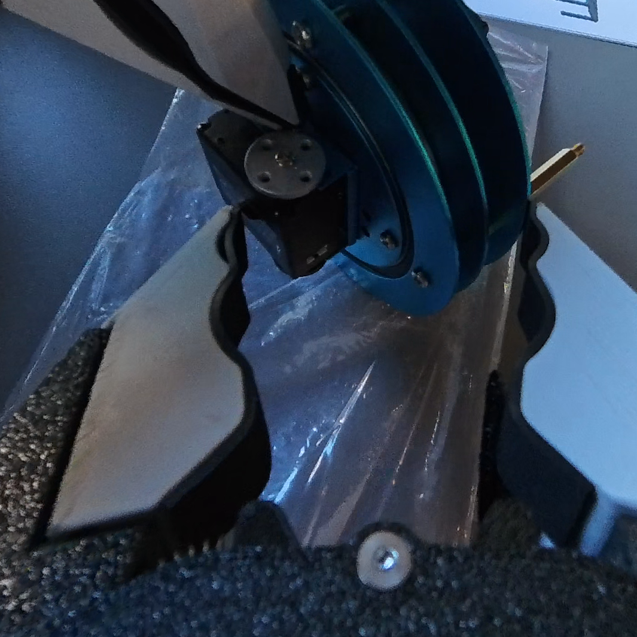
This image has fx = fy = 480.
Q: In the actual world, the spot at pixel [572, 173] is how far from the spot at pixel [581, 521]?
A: 0.203 metres.
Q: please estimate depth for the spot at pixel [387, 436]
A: 0.186 metres.
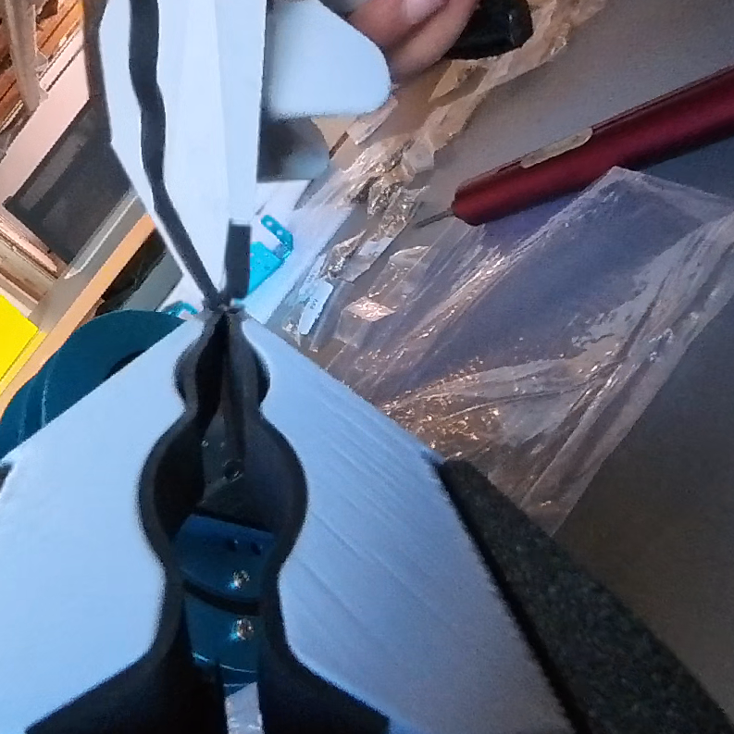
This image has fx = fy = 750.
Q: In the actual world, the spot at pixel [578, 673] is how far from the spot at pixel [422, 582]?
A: 0.016 metres.
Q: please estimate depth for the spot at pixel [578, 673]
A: 0.073 metres.
